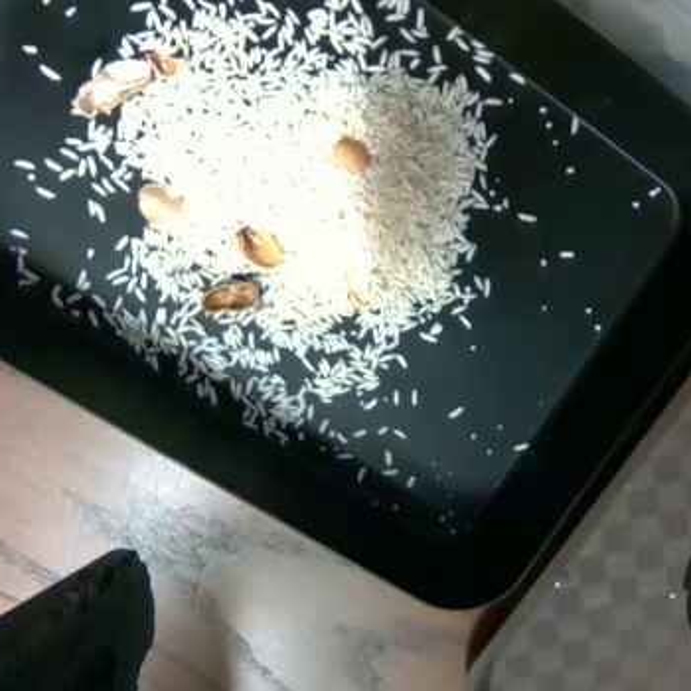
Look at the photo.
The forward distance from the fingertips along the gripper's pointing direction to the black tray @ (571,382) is six inches.
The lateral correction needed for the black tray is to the right.
